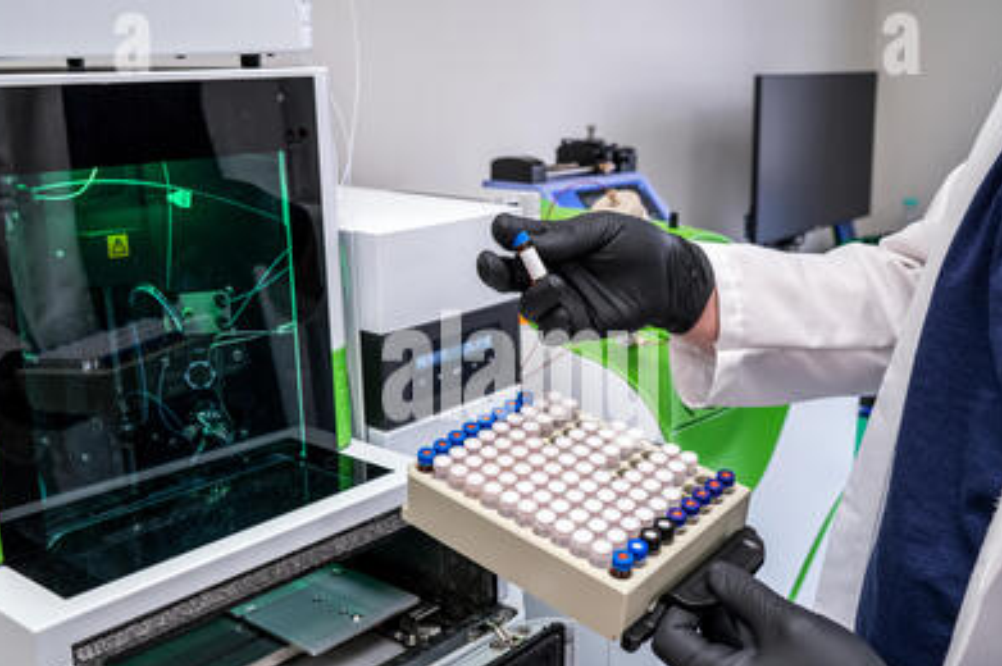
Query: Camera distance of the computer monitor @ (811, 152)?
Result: approx. 2.55 meters
